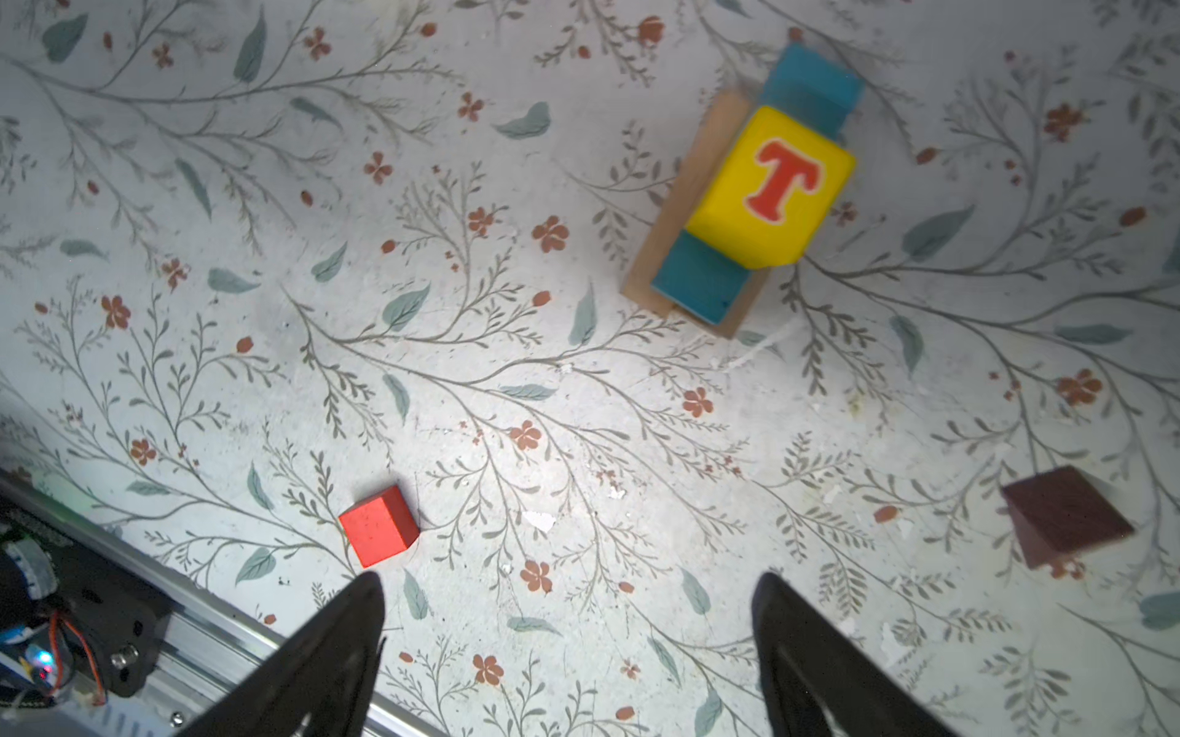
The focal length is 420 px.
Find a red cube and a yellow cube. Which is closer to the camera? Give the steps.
Red cube: at (378, 523), depth ≈ 21.8 cm
Yellow cube: at (784, 172), depth ≈ 11.0 cm
Compare the depths: 11.0 < 21.8
Answer: yellow cube
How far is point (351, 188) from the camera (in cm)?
21.2
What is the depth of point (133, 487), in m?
0.253
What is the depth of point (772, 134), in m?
0.109
